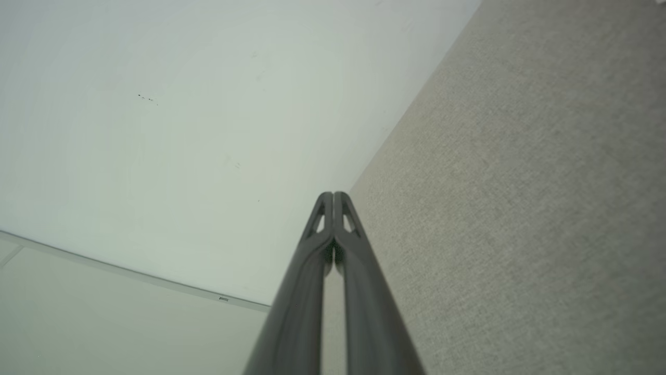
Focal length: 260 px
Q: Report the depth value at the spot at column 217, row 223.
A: 852 mm
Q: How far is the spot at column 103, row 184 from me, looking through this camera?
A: 705 mm
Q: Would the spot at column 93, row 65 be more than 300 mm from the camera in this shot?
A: Yes
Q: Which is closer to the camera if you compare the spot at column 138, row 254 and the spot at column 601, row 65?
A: The spot at column 601, row 65
